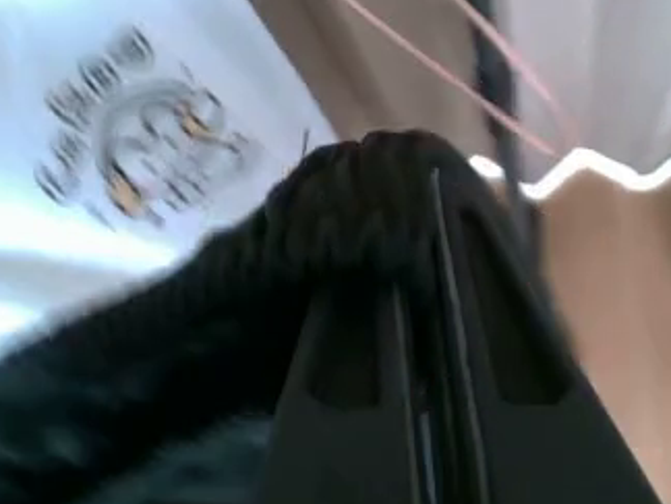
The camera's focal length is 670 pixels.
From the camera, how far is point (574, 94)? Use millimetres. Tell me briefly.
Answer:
About 1075 millimeters from the camera.
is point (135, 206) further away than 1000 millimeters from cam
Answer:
no
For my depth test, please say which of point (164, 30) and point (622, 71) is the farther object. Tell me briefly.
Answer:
It's point (622, 71).
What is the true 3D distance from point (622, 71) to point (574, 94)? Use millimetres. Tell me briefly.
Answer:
Somewhere around 94 millimeters.
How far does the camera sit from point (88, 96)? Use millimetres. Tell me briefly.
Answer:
That's 625 millimeters.
